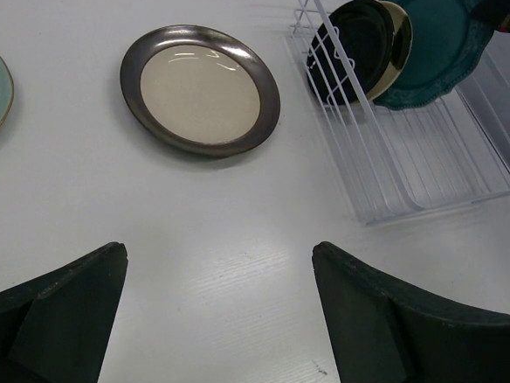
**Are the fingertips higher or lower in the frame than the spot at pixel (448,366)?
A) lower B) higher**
B

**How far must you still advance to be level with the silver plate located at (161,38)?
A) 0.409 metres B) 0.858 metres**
A

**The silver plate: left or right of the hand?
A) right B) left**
B

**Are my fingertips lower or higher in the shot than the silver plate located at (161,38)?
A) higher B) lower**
B

